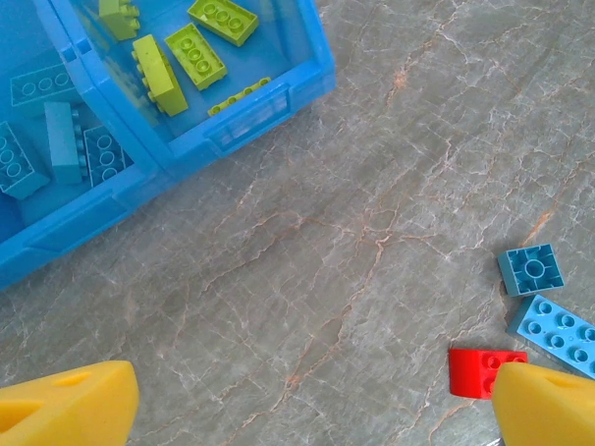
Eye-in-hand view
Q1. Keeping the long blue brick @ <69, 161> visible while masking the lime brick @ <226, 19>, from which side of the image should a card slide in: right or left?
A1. right

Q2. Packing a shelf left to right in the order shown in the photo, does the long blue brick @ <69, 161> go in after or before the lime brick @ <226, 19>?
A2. before

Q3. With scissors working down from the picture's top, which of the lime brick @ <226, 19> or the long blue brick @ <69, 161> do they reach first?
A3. the lime brick

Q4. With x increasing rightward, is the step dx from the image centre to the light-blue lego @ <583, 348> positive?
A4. yes

